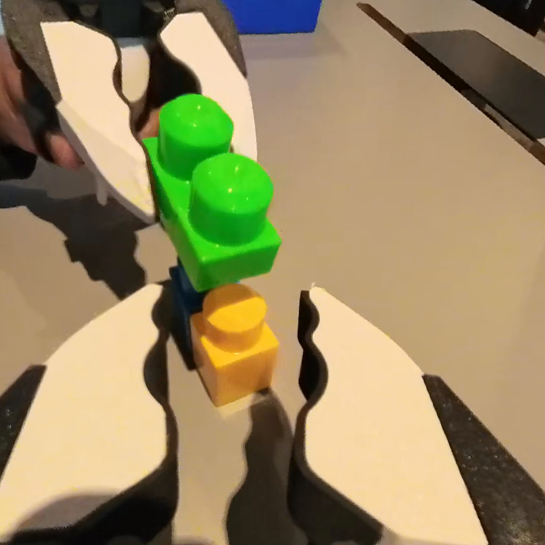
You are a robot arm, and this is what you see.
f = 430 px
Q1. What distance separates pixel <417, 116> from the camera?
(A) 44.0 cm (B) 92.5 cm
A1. A

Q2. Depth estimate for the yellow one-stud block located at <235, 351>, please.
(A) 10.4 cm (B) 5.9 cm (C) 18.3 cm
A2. C

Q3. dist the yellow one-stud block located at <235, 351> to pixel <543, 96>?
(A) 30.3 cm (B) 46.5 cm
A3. B

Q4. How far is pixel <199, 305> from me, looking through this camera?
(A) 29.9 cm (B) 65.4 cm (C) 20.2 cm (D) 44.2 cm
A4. C

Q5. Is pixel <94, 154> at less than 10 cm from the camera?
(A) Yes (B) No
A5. B

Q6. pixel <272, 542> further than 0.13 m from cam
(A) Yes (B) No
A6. A

